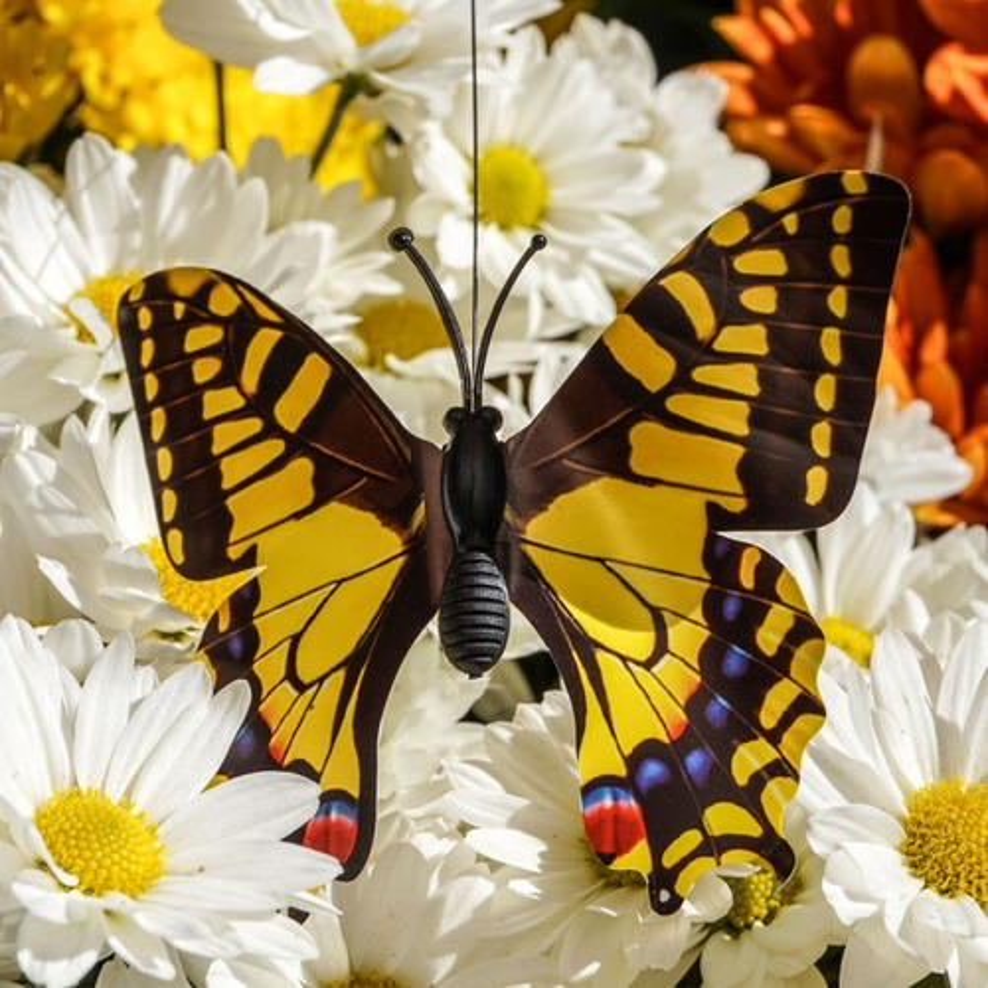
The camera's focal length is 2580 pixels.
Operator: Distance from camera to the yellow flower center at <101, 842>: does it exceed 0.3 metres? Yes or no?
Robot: yes
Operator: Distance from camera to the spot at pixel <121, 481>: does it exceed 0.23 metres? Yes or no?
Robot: yes
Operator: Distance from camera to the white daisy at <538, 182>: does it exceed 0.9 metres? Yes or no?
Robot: no
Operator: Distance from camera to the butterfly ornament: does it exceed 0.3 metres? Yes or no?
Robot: yes
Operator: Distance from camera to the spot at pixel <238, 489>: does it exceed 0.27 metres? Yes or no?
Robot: yes
